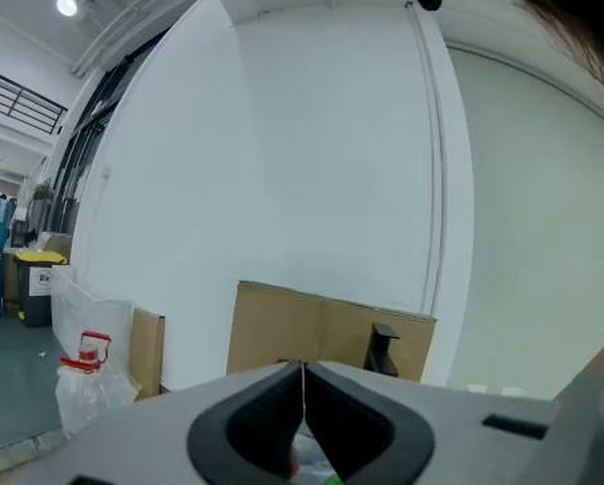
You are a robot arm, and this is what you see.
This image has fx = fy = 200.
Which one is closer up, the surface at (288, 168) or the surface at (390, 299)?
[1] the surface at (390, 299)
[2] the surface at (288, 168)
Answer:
1
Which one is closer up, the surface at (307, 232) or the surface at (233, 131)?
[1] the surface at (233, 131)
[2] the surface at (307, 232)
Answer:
2
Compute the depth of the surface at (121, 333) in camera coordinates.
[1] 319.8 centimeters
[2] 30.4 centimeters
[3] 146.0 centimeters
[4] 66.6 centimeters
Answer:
4
